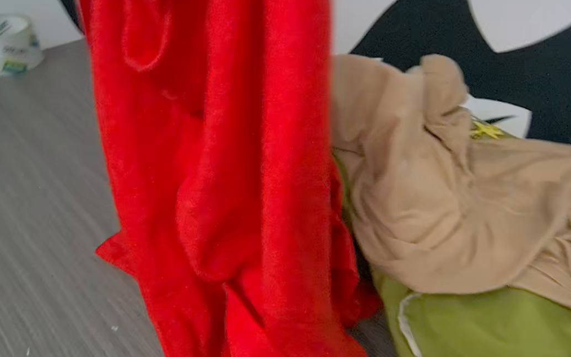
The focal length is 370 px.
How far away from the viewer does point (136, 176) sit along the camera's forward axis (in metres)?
0.18

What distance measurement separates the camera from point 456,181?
0.28 m

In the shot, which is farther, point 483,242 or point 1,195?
point 1,195

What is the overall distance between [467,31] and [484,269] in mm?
255

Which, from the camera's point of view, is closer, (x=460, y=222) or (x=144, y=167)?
(x=144, y=167)

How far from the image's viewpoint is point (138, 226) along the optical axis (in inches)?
7.16

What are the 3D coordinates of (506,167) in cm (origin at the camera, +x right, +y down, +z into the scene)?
(18.3, -0.7, 32.8)

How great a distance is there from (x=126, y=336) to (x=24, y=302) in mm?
86

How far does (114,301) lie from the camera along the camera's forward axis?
0.26 metres

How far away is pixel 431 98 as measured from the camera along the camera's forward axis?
1.048 ft

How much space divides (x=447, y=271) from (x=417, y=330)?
4.0 cm

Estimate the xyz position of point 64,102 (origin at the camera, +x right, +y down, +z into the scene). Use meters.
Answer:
(-0.286, -0.091, 0.466)

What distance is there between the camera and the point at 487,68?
398mm

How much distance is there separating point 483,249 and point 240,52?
0.659ft

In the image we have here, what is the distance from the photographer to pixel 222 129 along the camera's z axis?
0.444ft

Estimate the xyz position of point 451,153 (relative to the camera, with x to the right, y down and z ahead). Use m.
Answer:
(0.128, -0.016, 0.304)

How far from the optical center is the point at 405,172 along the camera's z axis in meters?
0.26

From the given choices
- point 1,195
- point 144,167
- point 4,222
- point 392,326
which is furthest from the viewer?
point 1,195

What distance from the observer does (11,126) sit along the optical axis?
41.7 centimetres

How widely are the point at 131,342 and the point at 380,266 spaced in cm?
17.6

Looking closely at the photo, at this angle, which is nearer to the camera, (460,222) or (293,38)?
(293,38)

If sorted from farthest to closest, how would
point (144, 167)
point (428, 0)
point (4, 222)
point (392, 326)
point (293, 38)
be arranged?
point (428, 0) > point (4, 222) > point (392, 326) > point (144, 167) > point (293, 38)

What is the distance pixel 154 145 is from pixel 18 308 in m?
0.19
